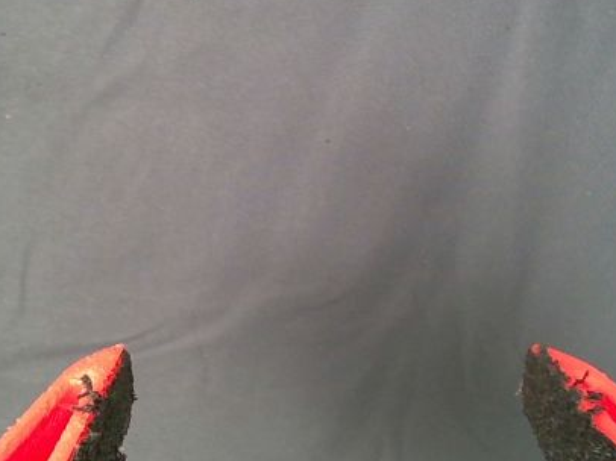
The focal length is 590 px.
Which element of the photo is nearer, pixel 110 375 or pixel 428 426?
pixel 110 375

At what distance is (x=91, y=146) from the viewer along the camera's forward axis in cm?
21.0

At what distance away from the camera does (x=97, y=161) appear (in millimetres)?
212

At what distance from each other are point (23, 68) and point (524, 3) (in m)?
0.18

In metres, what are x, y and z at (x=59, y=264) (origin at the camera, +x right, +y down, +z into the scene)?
(-0.096, 0.013, 0.221)

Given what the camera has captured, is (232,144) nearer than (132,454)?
Yes

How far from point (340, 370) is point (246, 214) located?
0.07 m

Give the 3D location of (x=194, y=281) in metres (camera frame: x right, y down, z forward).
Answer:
(-0.044, 0.020, 0.226)

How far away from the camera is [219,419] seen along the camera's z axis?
241 millimetres

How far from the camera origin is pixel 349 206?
221 millimetres

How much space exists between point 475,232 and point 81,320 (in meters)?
0.16

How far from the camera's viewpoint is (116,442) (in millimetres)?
86

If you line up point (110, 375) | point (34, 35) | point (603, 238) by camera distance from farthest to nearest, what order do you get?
point (603, 238) → point (34, 35) → point (110, 375)

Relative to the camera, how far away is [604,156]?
221mm

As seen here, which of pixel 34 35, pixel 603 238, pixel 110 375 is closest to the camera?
pixel 110 375

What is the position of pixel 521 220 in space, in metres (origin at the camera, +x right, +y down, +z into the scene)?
(0.080, -0.004, 0.225)

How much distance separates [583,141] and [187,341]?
6.63 inches

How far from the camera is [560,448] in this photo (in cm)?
9.0

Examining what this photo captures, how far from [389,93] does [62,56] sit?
4.58 inches

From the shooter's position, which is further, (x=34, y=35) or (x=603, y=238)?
(x=603, y=238)

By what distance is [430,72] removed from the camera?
0.689 ft

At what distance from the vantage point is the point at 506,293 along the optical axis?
232 millimetres

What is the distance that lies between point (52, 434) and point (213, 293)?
15.2 centimetres
